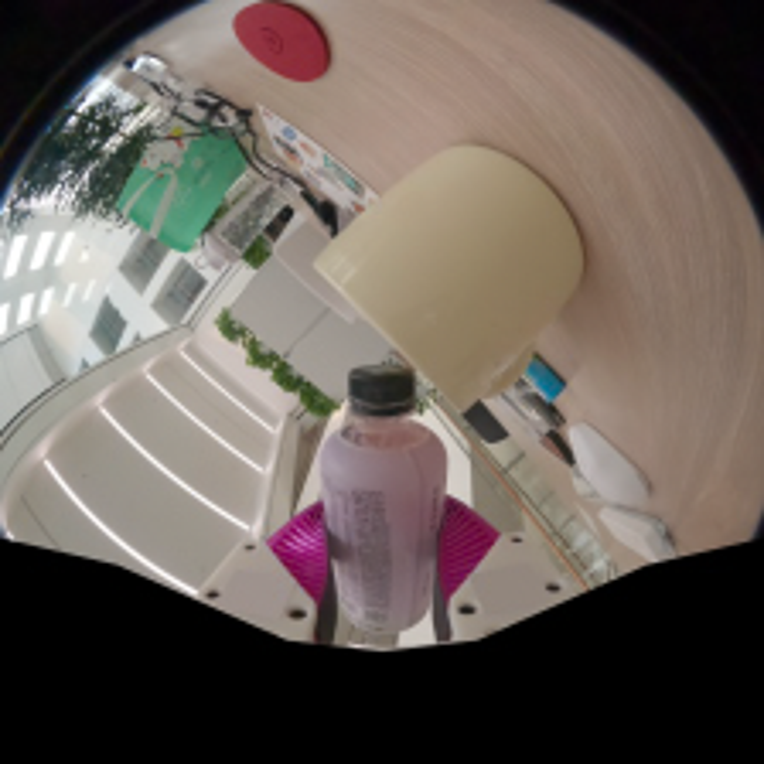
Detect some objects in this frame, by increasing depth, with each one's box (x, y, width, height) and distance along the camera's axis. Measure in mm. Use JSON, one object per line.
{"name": "blue box", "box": [525, 358, 41, 44], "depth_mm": 223}
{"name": "sticker sheet", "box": [259, 106, 120, 109], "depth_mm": 261}
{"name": "green bag", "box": [116, 136, 130, 116], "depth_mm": 395}
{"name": "green plant", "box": [242, 235, 27, 34], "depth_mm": 2686}
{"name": "green plant", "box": [215, 307, 123, 113], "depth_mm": 3019}

